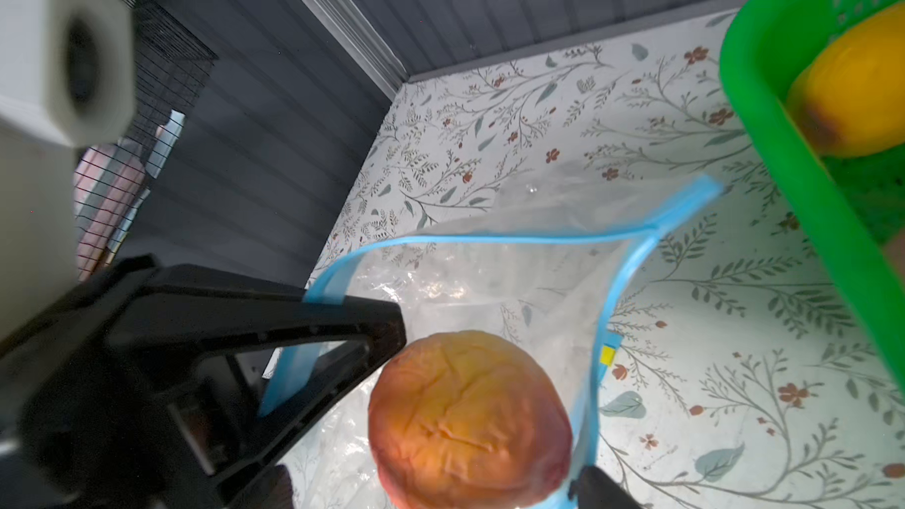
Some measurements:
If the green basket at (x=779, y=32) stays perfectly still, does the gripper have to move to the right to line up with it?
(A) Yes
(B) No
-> A
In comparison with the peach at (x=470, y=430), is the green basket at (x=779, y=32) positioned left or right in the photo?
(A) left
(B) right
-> B
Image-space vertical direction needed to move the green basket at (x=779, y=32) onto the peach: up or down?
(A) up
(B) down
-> B
